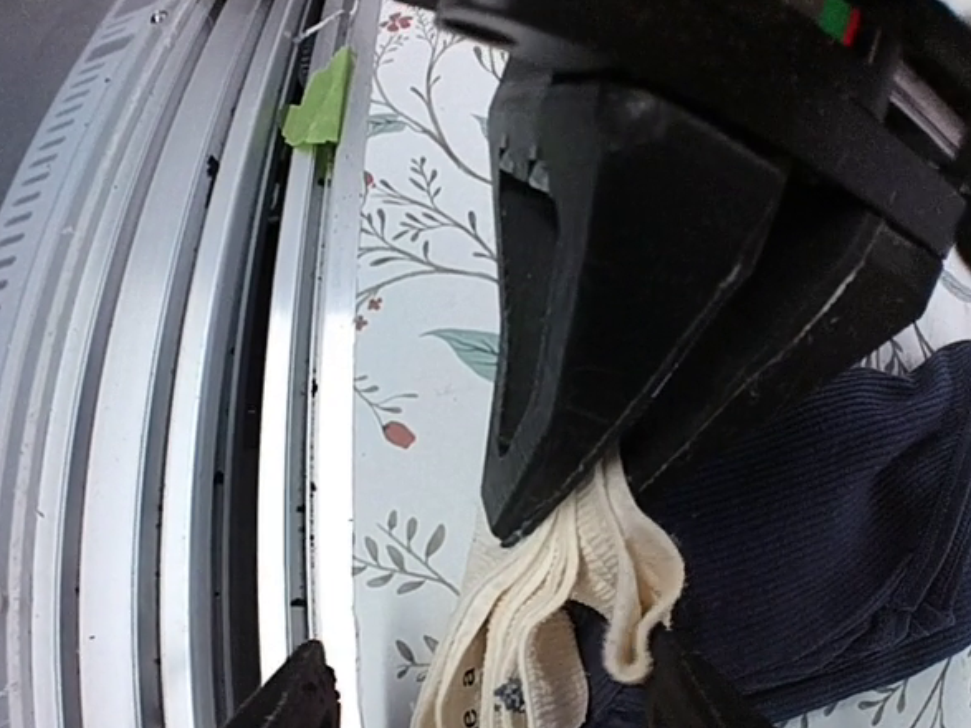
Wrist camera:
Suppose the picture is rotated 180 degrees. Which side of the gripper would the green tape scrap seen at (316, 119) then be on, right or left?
right
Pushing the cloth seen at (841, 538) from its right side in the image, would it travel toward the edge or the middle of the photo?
the middle
